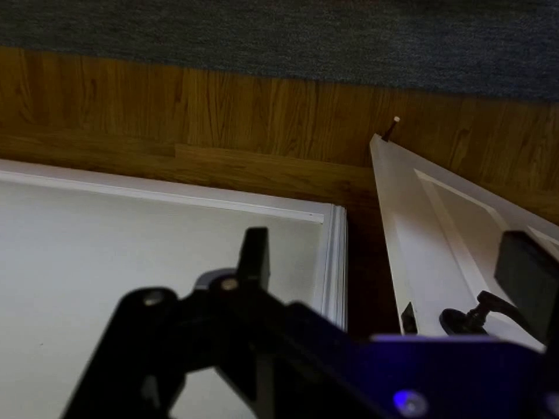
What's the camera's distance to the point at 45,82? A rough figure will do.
Approx. 60 inches
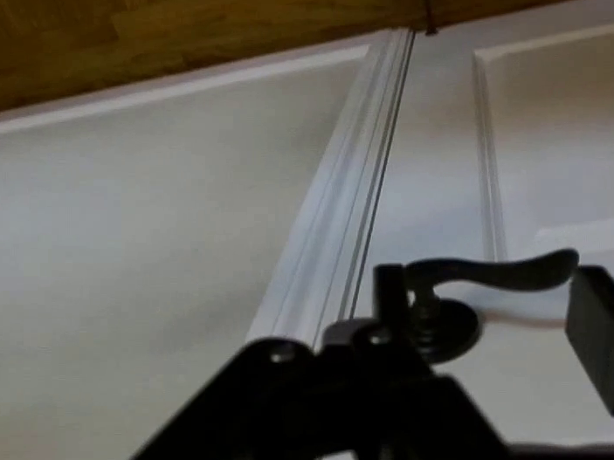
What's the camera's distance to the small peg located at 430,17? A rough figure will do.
Approx. 51 inches
